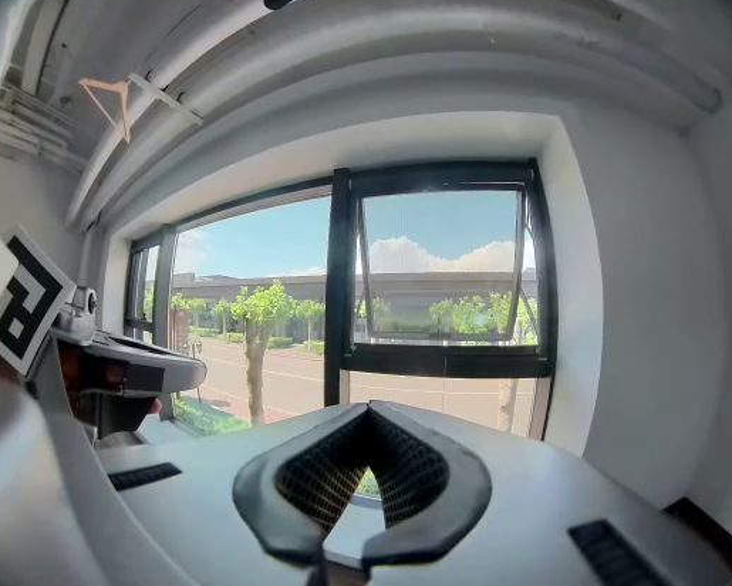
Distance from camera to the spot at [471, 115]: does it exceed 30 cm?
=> Yes
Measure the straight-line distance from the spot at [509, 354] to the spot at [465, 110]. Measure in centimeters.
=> 90.1 cm
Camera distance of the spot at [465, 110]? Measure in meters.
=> 0.563 m
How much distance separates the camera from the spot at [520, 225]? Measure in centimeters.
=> 83.5 cm
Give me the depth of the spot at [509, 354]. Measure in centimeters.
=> 71.0 cm
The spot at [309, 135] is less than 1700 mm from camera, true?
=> Yes
